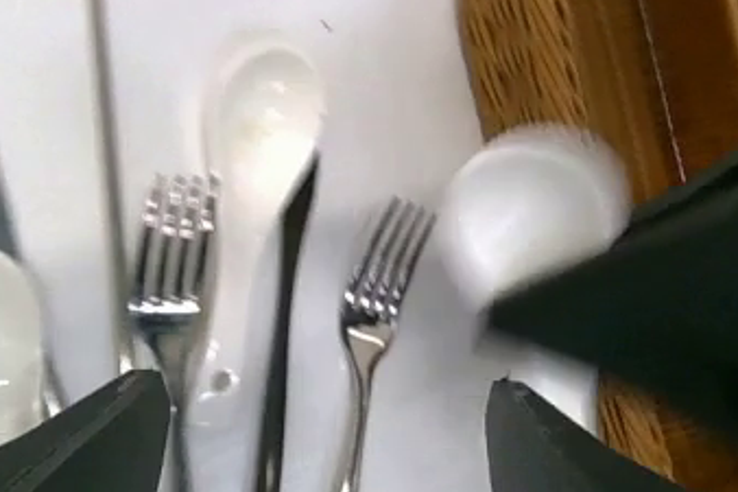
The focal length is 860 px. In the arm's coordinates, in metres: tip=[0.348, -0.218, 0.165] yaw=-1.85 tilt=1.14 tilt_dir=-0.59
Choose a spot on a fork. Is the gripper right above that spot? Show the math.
Fork: at (370, 307)
Spot straight below the gripper: (75, 412)
Error right in the picture ≈ 0.111 m
Error up in the picture ≈ 0.042 m
Picture right, in the arm's axes = (cos(yaw), sin(yaw)) = (cos(-1.85), sin(-1.85)) = (-0.276, -0.961)
Picture up, in the arm's axes = (-sin(yaw), cos(yaw)) = (0.961, -0.276)
Move = error right × picture right + error up × picture up = 0.111 × (-0.276, -0.961) + 0.042 × (0.961, -0.276) = (0.010, -0.118) m
Target = tip + move = (0.348, -0.218) + (0.010, -0.118) = (0.358, -0.336) m
Length of the move = √(0.010² + (-0.118)²) = 0.118 m
Lined up (within 0.02 m)? 0.118 ≥ 0.02, so no
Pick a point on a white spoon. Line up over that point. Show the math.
White spoon: at (263, 103)
Spot straight below the gripper: (75, 412)
Error right in the picture ≈ 0.054 m
Error up in the picture ≈ 0.109 m
Picture right, in the arm's axes = (cos(yaw), sin(yaw)) = (cos(-1.85), sin(-1.85)) = (-0.276, -0.961)
Picture up, in the arm's axes = (-sin(yaw), cos(yaw)) = (0.961, -0.276)
Move = error right × picture right + error up × picture up = 0.054 × (-0.276, -0.961) + 0.109 × (0.961, -0.276) = (0.090, -0.082) m
Target = tip + move = (0.348, -0.218) + (0.090, -0.082) = (0.438, -0.300) m
Length of the move = √(0.090² + (-0.082)²) = 0.122 m
Lined up before the move (within 0.02 m)? 0.122 ≥ 0.02, so no
